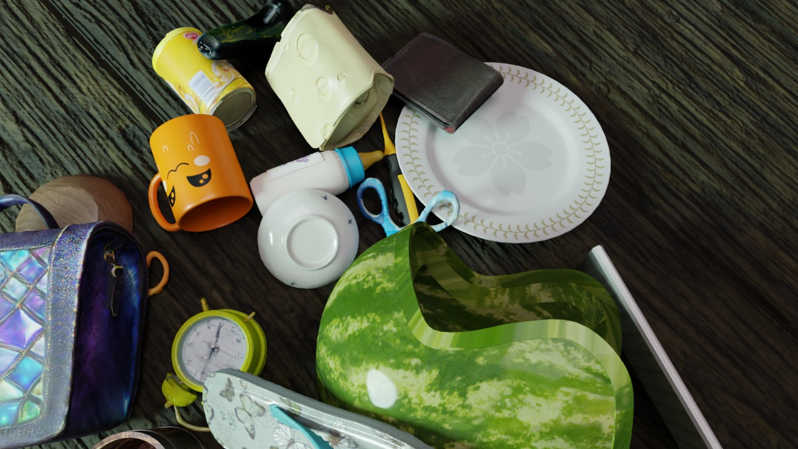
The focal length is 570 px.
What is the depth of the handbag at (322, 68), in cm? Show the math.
Opposite edges: (282, 31), (369, 129)
Physical size ≈ 14.1 cm
Apparent size = √((369 − 282)² + (129 − 31)²) = 131 px
Depth = focal length × physical size / apparent size = 570 × 14.1 / 131 = 61.4 cm
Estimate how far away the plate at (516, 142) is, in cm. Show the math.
Opposite edges: (396, 150), (610, 150)
Physical size ≈ 24.1 cm
Apparent size = 610 − 396 = 214 px
Depth = focal length × physical size / apparent size = 570 × 24.1 / 214 = 64.2 cm
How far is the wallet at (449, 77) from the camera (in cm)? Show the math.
Opposite edges: (397, 52), (480, 106)
Physical size ≈ 11.3 cm
Apparent size = √((480 − 397)² + (106 − 52)²) = 99 px
Depth = focal length × physical size / apparent size = 570 × 11.3 / 99 = 65.1 cm
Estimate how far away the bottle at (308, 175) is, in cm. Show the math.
Opposite edges: (251, 192), (383, 156)
Physical size ≈ 14.6 cm
Apparent size = √((383 − 251)² + (192 − 156)²) = 137 px
Depth = focal length × physical size / apparent size = 570 × 14.6 / 137 = 60.7 cm
